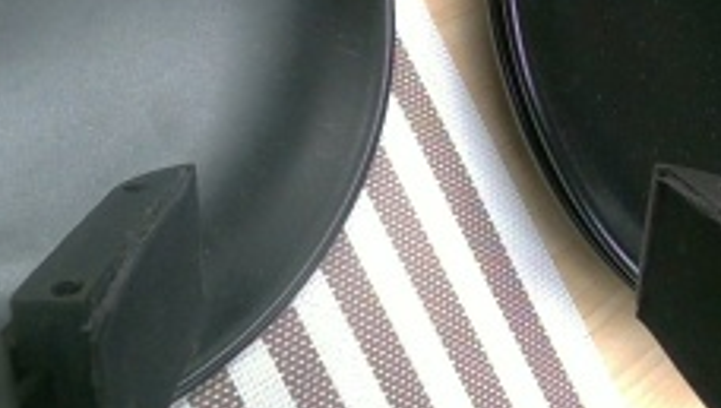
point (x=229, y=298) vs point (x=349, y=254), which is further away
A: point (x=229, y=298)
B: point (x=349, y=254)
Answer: B
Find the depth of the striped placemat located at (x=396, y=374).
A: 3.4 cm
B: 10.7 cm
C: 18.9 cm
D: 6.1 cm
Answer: C
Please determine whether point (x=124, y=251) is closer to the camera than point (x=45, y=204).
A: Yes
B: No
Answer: A
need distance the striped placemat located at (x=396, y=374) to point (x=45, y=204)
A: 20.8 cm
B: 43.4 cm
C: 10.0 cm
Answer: C
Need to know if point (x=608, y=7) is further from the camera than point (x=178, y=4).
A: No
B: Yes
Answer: B
